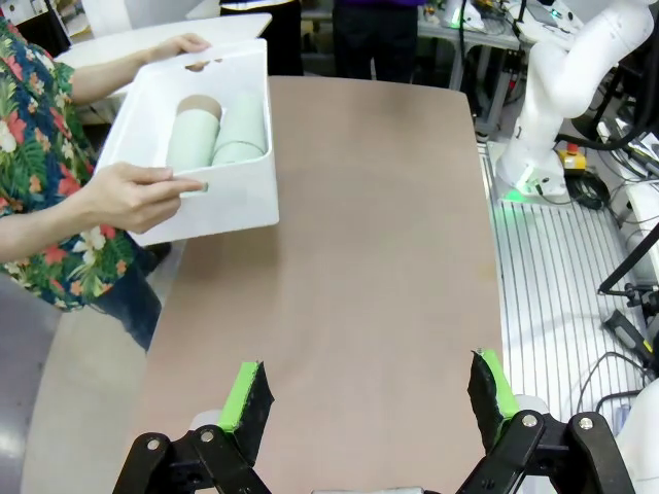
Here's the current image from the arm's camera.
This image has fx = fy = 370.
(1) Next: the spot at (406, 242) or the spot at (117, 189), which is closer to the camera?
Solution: The spot at (117, 189)
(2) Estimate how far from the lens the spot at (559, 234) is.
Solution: Approximately 87.3 centimetres
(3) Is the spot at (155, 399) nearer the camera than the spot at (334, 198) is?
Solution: Yes
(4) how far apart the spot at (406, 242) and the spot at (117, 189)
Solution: Approximately 50.4 centimetres
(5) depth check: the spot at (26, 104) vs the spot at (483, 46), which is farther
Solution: The spot at (483, 46)
